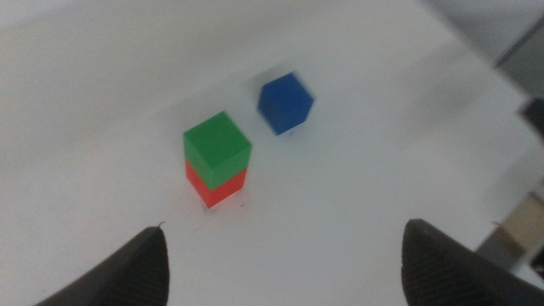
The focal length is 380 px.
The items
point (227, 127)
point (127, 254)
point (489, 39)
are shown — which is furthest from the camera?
point (489, 39)

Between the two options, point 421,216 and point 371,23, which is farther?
point 371,23

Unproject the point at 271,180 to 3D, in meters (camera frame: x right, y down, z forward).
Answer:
(-0.006, 0.032, 0.478)

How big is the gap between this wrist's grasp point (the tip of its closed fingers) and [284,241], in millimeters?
333

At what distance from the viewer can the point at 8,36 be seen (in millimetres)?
525

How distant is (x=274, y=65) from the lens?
568 mm

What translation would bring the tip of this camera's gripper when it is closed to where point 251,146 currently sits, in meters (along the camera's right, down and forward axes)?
(-0.028, -0.037, 0.260)

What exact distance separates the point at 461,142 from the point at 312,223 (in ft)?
0.84

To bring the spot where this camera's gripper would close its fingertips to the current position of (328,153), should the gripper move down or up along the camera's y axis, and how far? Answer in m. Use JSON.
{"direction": "up", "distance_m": 0.031}

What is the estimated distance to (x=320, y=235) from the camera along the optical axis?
45.3 cm

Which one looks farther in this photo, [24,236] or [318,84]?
[318,84]

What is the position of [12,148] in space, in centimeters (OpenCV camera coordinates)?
(-30.8, -0.8, 45.1)

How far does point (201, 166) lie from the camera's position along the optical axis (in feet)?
1.25

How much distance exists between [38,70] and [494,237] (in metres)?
0.62

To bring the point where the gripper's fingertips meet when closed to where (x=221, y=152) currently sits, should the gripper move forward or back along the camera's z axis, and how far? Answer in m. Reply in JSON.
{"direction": "forward", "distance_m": 0.249}

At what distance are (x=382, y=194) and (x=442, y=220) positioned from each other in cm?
8.0

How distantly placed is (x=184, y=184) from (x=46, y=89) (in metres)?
0.22

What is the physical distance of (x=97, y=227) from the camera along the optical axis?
42.2 cm

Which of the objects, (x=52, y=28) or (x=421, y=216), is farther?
(x=52, y=28)

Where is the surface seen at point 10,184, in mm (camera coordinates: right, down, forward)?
(-296, 33, 430)

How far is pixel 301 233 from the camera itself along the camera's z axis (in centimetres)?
45.2

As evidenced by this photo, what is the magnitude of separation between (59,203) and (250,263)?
8.70 inches

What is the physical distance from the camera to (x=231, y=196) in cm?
46.0

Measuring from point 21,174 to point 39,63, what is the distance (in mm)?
165

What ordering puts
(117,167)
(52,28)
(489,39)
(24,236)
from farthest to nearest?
(489,39)
(52,28)
(117,167)
(24,236)

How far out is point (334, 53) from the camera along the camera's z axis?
59.5cm

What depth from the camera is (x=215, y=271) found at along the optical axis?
1.370 feet
